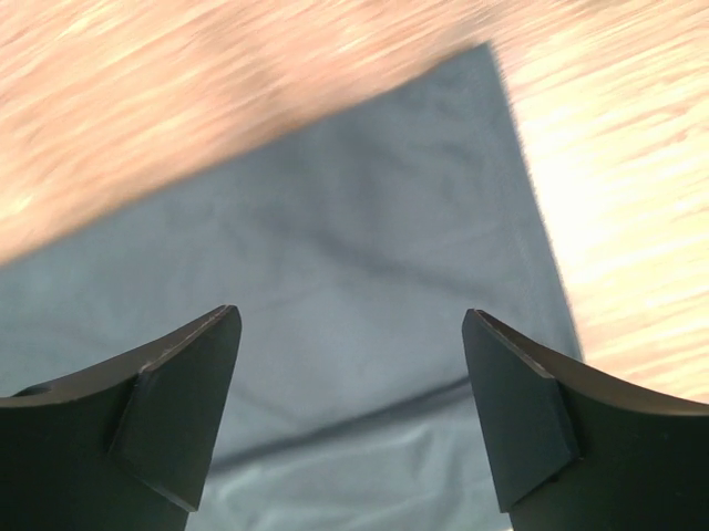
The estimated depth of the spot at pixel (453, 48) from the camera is 20.6 cm.
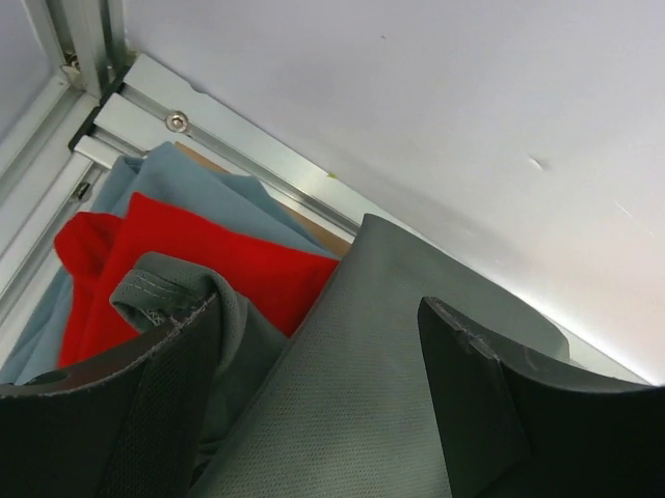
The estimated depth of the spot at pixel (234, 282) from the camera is 16.9 cm.
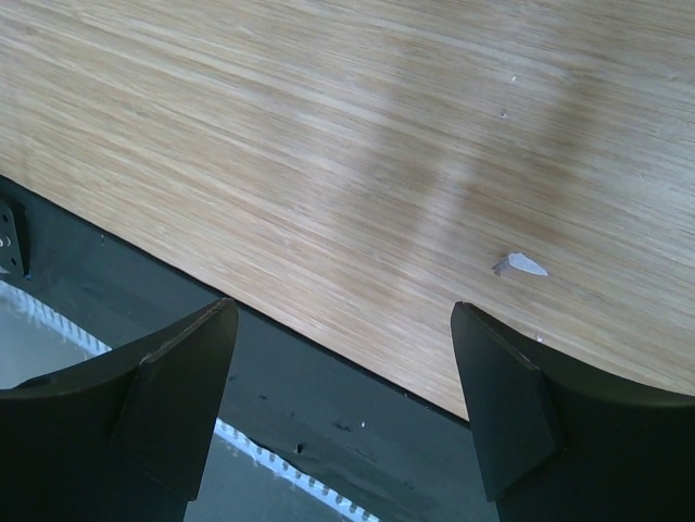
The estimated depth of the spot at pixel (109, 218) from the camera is 28.6 cm.
